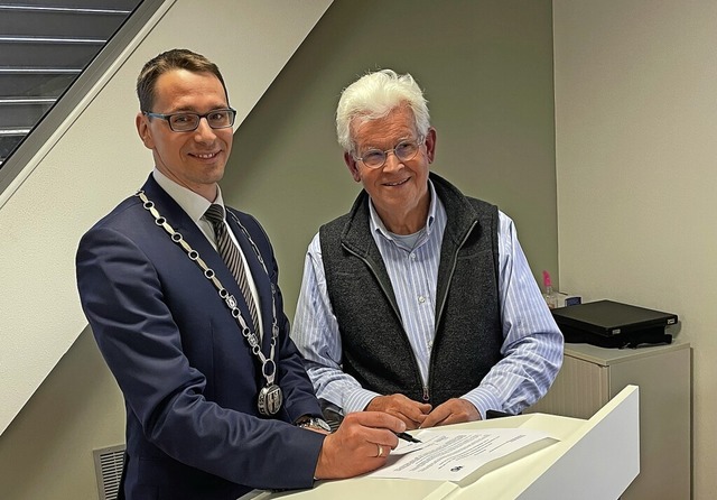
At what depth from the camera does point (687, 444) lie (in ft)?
9.30

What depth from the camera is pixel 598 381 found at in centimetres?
271

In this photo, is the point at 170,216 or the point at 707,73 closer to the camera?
the point at 170,216

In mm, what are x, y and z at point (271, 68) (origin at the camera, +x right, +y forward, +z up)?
(-284, 2582, 592)

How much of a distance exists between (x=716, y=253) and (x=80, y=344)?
213cm

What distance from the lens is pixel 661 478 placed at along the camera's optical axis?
2.79m

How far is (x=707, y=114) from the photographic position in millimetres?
2654

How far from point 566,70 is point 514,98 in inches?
9.7

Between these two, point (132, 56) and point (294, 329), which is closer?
point (294, 329)

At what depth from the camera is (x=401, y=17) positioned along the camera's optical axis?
9.75 ft

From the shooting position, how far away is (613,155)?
3047mm

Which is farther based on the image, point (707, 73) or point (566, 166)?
point (566, 166)

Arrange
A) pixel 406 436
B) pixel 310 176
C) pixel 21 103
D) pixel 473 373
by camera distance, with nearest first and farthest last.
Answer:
pixel 406 436
pixel 473 373
pixel 21 103
pixel 310 176

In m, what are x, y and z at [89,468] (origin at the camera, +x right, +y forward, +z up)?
(-0.89, 2.59, -0.72)

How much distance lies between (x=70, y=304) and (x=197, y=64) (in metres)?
1.17

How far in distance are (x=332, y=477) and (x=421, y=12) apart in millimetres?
2215

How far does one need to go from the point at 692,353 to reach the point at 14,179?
233cm

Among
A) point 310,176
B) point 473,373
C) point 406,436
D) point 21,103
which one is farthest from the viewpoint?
point 310,176

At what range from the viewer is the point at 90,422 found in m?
2.58

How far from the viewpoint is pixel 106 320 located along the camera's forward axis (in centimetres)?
127

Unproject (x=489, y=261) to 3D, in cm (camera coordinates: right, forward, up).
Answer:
(30, 183, -3)

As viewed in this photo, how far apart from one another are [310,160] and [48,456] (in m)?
1.33

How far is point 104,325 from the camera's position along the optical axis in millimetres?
1269
